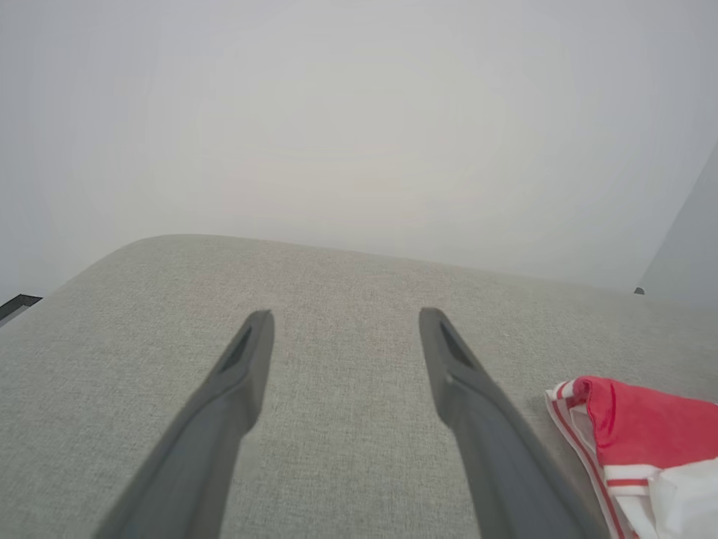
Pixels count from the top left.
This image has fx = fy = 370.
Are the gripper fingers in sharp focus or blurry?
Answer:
Somewhat blurry
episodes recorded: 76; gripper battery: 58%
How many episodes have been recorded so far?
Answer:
So far, 76 episodes have been recorded.
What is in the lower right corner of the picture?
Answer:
Red and white folded fabric
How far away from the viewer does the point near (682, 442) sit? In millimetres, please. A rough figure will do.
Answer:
About 208 mm
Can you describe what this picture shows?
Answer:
Two grey gripper fingers reach over a grey fabric-like surface with a red and white cloth at the right and a plain pale wall behind.
